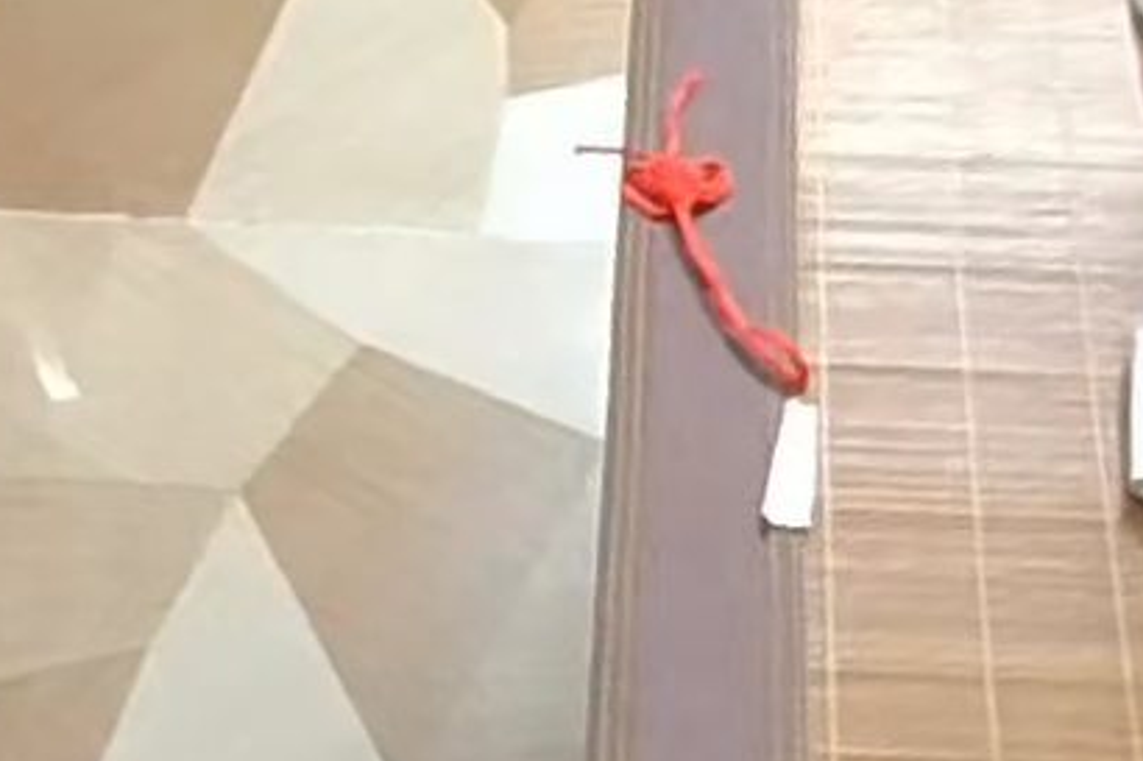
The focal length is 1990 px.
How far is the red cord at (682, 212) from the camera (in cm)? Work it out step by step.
Edges: (626, 144), (806, 398)
Physical size ≈ 11.9 cm
Size in the image = √((806 − 626)² + (398 − 144)²) = 311 px
Distance from the camera = focal length × physical size / size in the image = 1990 × 11.9 / 311 = 76.1 cm
